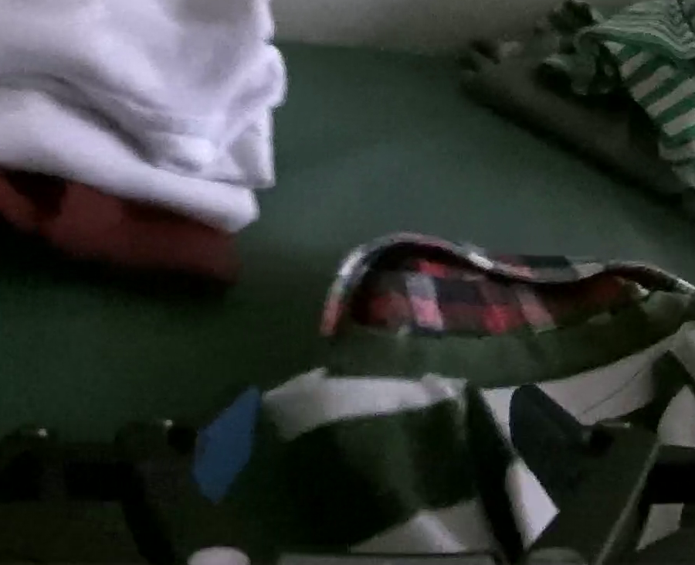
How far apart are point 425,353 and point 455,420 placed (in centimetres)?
2.9

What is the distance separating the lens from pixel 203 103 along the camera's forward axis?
17.7 centimetres

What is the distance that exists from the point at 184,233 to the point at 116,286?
0.039 m

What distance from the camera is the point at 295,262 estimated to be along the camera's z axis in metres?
0.239

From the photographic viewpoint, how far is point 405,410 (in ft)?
0.550

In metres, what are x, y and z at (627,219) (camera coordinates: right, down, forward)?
(0.175, -0.038, 0.329)

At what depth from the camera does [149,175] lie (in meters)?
0.172

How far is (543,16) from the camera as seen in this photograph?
40.8 cm

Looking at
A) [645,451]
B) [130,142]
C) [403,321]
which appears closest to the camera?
[645,451]

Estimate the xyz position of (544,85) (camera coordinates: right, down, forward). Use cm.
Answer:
(13.3, -13.4, 36.1)

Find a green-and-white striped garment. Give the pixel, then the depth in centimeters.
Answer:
(397, 461), 15.6 centimeters

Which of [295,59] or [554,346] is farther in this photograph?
[295,59]

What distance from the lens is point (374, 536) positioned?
0.148 meters

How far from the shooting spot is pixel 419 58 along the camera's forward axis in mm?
399

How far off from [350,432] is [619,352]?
14.4 cm

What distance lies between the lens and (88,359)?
7.23 inches

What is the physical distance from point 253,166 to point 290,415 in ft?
0.292

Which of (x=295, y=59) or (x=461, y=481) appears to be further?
(x=295, y=59)
